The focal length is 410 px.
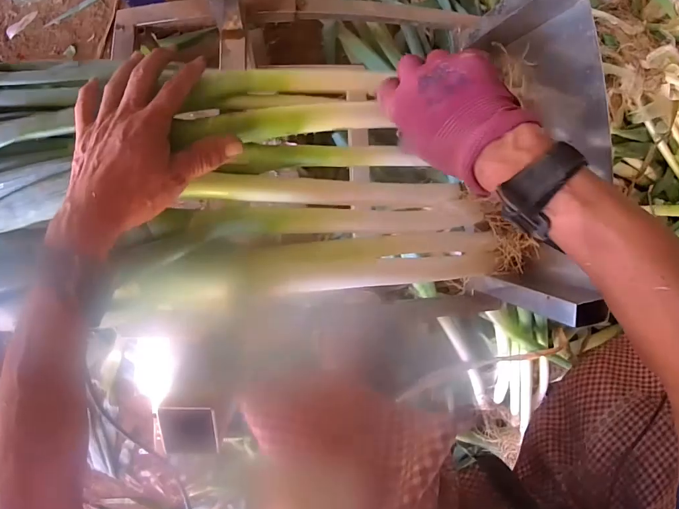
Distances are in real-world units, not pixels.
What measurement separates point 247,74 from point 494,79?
0.223 metres

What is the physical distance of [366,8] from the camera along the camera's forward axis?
368 mm

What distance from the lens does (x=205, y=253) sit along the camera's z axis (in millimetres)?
338

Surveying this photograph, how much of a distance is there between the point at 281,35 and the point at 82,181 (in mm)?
510

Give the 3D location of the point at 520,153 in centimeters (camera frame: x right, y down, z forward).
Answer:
(11.7, -6.4, 23.6)

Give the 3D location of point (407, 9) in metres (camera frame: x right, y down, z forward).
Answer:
(0.074, -0.264, 0.375)

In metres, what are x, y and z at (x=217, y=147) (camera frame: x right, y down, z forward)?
(-0.092, -0.080, 0.288)

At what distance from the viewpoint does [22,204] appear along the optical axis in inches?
10.49

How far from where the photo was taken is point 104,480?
0.667 metres

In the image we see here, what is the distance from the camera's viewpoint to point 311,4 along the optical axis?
35.6 centimetres

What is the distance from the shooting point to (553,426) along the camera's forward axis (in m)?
0.452

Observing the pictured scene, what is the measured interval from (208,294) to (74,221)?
14.9 centimetres

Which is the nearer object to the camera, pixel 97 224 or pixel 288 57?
pixel 97 224

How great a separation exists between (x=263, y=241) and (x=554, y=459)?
1.422 ft

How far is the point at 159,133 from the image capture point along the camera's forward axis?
262mm

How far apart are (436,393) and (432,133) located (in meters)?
0.565

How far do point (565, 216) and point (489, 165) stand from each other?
0.062 m

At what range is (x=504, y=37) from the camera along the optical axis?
1.138 ft

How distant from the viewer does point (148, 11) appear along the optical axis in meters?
0.327
